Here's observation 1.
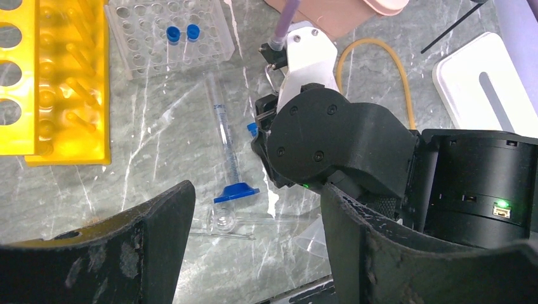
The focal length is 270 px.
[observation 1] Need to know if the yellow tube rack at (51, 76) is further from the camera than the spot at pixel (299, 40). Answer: yep
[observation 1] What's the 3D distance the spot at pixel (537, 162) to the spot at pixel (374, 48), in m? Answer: ~0.372 m
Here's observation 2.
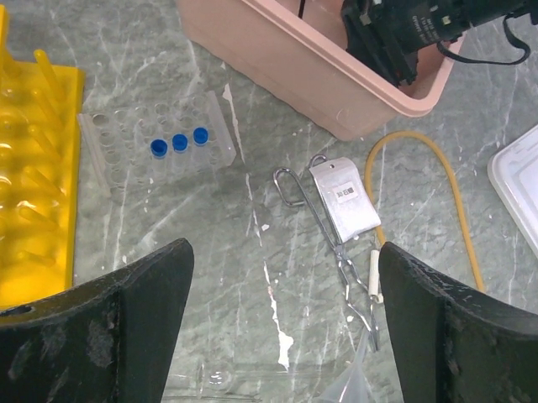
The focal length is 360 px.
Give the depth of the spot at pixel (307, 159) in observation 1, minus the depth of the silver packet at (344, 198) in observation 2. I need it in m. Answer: -0.279 m
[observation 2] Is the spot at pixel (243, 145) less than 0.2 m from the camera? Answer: nope
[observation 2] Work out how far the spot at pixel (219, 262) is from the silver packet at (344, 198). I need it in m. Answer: ~0.163 m
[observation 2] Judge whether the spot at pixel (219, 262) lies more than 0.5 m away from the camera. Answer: nope
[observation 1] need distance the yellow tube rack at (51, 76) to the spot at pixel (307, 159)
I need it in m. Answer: ~0.306 m
